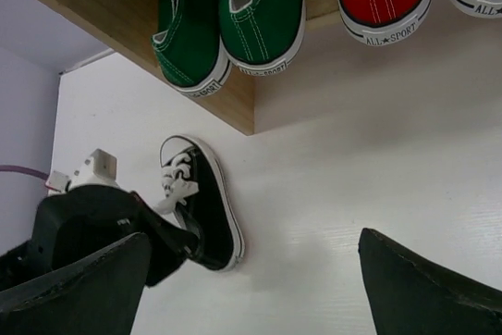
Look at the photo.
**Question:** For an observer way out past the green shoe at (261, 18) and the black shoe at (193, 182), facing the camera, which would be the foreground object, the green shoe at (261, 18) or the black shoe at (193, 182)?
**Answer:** the black shoe

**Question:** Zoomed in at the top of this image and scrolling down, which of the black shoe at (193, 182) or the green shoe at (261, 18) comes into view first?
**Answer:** the green shoe

